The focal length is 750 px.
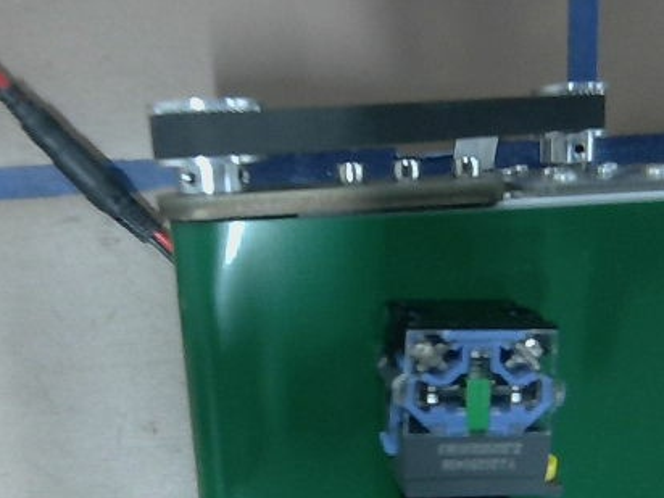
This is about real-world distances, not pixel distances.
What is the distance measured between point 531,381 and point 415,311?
1.24 inches

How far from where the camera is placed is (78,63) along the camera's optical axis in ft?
0.769

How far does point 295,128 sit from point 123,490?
0.154m

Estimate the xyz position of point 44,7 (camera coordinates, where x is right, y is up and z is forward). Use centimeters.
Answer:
(-8.7, 7.3, 23.1)

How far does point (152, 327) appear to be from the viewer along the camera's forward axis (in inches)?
9.84

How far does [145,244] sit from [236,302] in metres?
0.078

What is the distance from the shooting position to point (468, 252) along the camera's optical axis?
0.593ft

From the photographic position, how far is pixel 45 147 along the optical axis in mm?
232

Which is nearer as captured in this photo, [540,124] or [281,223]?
[281,223]

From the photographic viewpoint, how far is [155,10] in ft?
0.767

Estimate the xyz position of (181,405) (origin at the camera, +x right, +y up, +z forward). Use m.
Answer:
(-0.052, -0.054, 0.255)

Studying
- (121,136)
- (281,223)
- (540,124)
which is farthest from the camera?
(121,136)

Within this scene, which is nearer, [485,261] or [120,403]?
[485,261]

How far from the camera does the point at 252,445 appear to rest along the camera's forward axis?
18.4 cm

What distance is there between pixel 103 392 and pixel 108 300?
0.032 metres

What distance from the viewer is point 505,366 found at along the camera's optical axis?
0.172m

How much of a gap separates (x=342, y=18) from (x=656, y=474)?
6.38 inches

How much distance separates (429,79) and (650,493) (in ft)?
0.459

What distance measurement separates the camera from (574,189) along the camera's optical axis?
0.182 metres

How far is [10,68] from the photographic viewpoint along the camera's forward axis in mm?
233

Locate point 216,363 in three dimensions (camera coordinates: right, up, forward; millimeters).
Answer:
(-28, -28, 181)

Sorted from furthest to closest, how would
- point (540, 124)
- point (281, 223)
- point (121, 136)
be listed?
point (121, 136)
point (540, 124)
point (281, 223)

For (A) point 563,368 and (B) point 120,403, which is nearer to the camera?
(A) point 563,368
